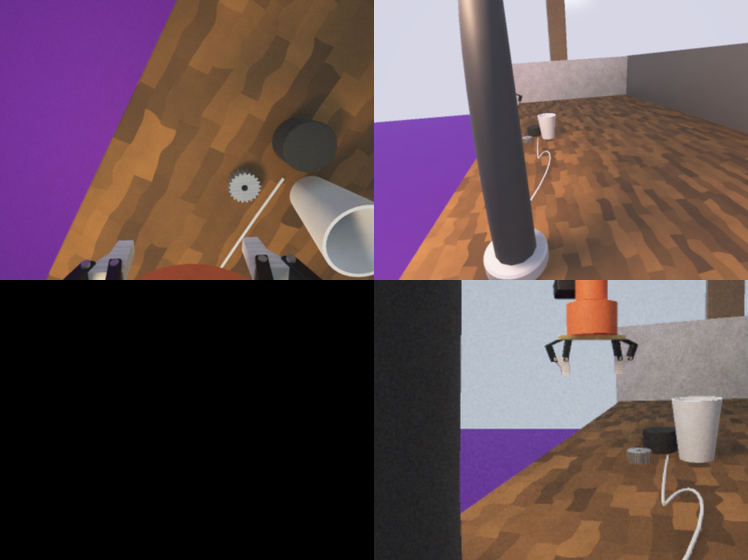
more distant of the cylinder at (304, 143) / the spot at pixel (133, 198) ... The spot at pixel (133, 198).
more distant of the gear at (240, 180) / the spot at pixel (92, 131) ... The spot at pixel (92, 131).
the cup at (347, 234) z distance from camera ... 22.7 cm.
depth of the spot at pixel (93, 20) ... 91.9 cm.
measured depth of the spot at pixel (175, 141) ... 25.8 cm.
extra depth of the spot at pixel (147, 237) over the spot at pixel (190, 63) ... 4.6 cm.
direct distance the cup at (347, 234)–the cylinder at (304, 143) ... 10.2 cm.
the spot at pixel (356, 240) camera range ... 21.8 cm.
